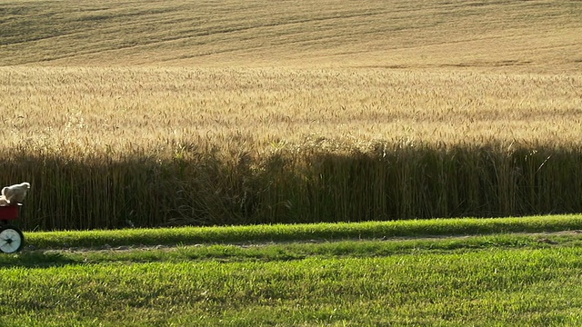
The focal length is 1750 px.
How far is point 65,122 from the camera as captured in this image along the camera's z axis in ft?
116

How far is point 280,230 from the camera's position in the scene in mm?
18437

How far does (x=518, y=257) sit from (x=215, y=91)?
37.6m

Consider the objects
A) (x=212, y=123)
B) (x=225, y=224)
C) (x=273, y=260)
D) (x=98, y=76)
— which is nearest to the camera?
(x=273, y=260)

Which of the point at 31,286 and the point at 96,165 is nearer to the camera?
the point at 31,286

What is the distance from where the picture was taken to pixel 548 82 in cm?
5856

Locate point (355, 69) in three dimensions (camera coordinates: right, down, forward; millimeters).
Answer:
(2754, -4043, 75250)

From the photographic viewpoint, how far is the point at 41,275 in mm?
13836

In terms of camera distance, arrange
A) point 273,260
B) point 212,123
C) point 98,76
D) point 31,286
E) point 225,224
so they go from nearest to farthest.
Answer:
point 31,286 < point 273,260 < point 225,224 < point 212,123 < point 98,76

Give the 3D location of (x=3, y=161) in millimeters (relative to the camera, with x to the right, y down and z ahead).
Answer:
(-3830, -30, 23312)

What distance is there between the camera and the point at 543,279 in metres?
13.9

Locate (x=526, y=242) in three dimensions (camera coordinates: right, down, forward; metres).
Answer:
(2.29, 0.78, 17.09)

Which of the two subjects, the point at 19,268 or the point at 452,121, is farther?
the point at 452,121

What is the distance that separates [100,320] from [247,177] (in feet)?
39.1

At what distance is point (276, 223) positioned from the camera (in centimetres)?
2305

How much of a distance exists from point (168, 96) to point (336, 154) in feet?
78.4

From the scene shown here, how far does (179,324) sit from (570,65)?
2729 inches

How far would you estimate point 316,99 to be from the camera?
4587 cm

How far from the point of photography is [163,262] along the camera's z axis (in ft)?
49.9

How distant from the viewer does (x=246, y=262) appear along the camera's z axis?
15383mm

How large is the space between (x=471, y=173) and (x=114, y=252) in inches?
394

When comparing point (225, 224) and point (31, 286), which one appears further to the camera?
point (225, 224)

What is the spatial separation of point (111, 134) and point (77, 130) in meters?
1.08
